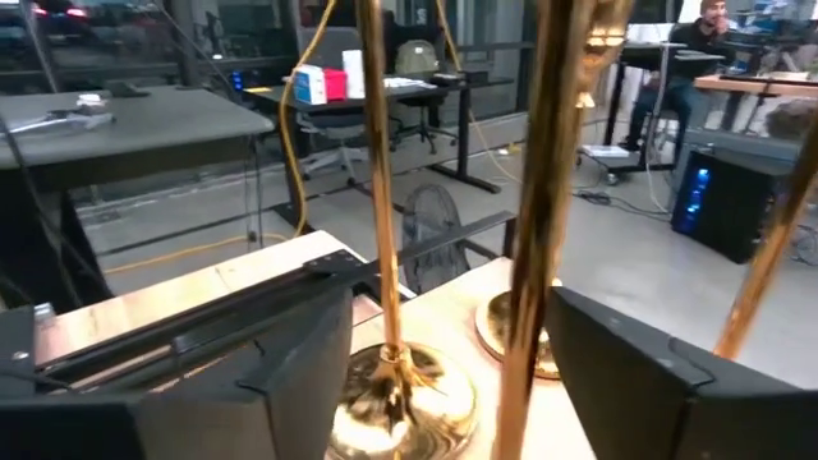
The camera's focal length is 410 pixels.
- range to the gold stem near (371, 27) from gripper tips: 7.4 cm
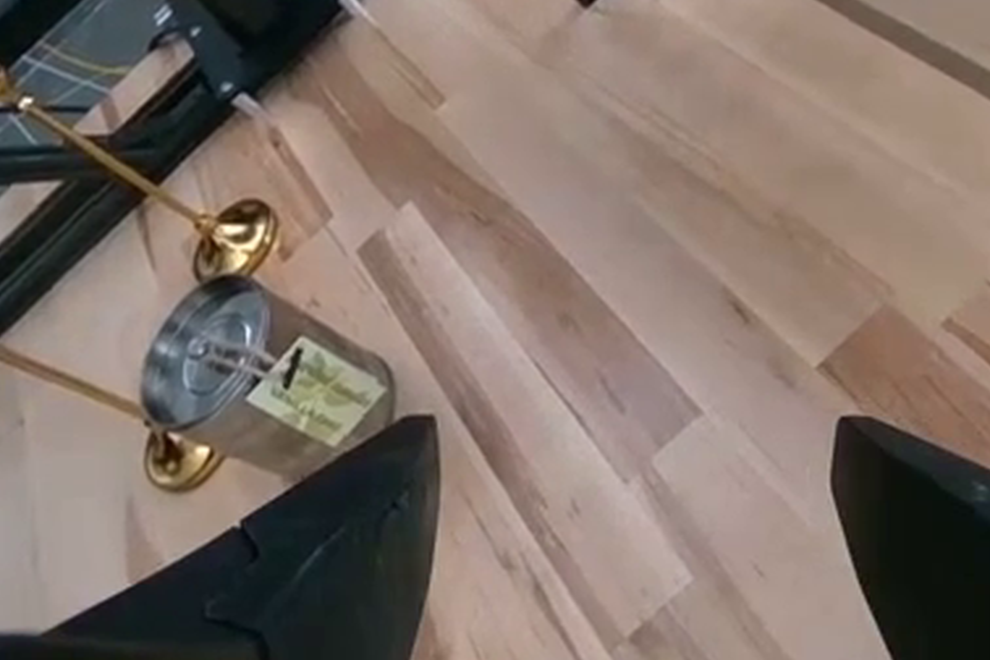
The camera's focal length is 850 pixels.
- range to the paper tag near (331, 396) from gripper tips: 29.0 cm
